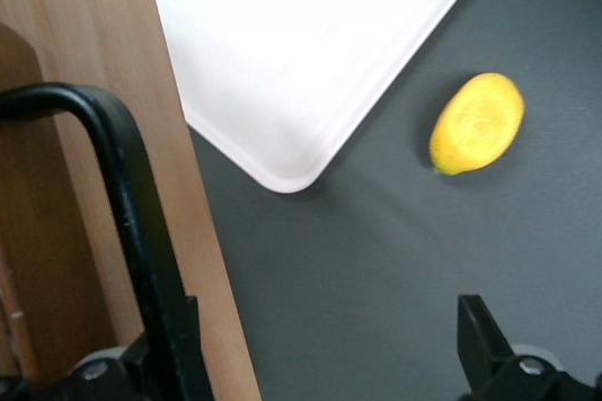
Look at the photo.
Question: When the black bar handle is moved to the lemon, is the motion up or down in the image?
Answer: up

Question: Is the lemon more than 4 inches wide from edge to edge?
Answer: no

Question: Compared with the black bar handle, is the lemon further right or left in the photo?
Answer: right

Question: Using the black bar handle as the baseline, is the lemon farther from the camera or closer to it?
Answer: farther

